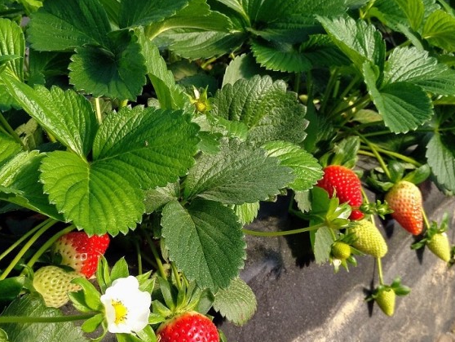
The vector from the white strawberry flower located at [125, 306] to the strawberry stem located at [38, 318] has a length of 39 mm.
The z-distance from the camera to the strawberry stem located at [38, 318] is 419 mm.
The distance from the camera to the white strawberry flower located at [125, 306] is 416 mm.
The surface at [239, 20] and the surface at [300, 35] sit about 45 mm from each other.
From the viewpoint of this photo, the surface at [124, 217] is 429 mm away.
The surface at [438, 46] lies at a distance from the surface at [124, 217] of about 376 mm.
